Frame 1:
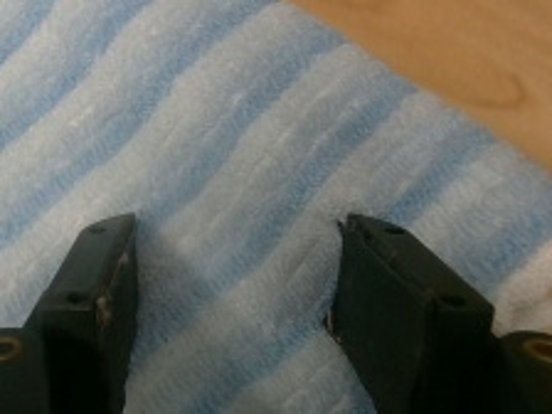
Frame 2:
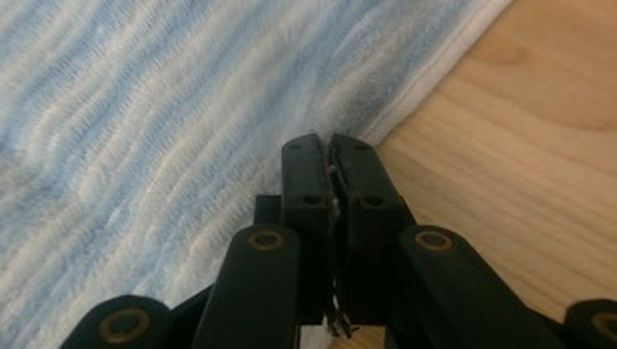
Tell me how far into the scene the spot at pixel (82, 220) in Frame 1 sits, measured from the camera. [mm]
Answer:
101 mm
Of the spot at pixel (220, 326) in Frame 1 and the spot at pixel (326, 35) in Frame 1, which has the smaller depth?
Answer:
the spot at pixel (220, 326) in Frame 1
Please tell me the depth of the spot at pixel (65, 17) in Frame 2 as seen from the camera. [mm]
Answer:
121 mm
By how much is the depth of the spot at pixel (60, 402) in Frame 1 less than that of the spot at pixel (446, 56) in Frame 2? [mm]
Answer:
56 mm
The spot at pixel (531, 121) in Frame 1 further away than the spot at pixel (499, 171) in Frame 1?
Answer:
yep
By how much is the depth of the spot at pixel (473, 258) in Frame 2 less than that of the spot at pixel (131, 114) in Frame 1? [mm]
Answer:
45 mm
